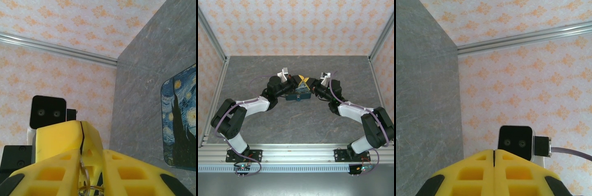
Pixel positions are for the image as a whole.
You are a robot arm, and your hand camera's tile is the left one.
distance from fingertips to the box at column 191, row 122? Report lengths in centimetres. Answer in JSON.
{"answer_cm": 15.7}
